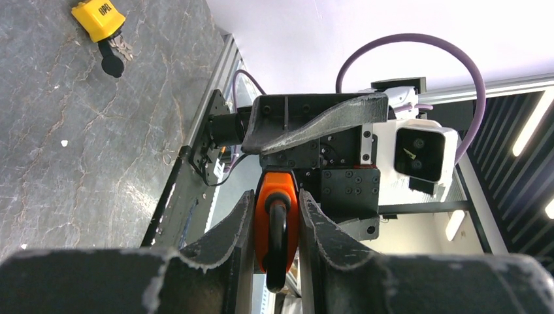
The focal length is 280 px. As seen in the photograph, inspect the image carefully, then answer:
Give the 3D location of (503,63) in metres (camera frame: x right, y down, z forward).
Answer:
(0.585, -0.251, 0.739)

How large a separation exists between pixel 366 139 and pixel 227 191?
431mm

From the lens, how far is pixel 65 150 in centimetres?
27.7

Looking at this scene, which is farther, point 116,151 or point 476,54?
point 476,54

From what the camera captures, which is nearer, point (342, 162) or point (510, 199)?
point (342, 162)

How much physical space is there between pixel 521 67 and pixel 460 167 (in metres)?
3.973

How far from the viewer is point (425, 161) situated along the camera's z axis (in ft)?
0.765

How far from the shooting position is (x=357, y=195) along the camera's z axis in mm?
245

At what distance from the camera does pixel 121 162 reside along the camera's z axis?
344 millimetres

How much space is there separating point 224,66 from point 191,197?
0.338 m

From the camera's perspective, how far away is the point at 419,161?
23.7 centimetres

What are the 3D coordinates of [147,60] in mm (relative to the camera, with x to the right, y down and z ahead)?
(-195, -142, 409)

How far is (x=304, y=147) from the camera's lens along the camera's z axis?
23.2 centimetres

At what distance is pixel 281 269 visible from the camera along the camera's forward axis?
4.00 inches

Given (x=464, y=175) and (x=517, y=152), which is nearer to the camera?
(x=517, y=152)

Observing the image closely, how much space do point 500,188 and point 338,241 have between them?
14.664 feet

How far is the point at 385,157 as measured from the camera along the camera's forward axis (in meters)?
0.253
